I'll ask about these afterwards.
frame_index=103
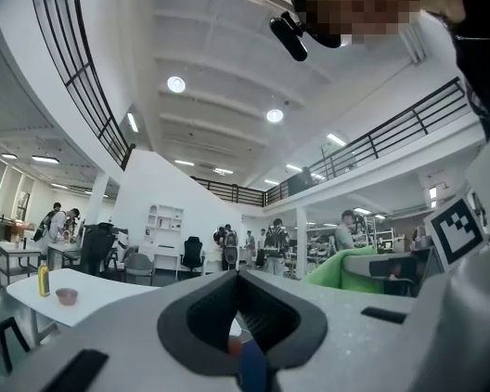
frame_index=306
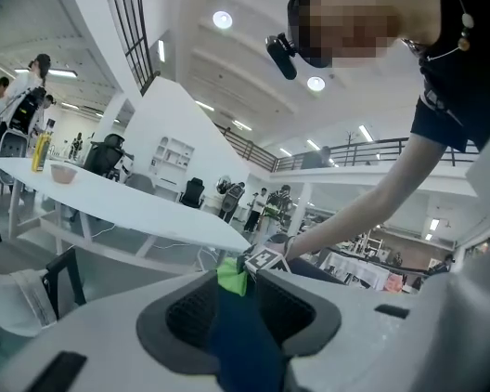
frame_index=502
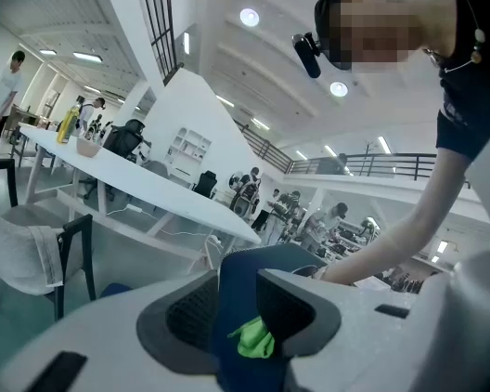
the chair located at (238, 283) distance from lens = 0.40 meters.
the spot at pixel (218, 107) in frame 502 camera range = 3.43 meters.
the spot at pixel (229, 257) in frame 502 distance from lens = 0.45 meters.
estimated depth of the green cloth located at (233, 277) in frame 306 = 0.38 meters.
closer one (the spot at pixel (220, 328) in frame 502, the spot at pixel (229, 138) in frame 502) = The spot at pixel (220, 328) in frame 502.
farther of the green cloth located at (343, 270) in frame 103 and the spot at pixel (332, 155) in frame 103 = The spot at pixel (332, 155) in frame 103.
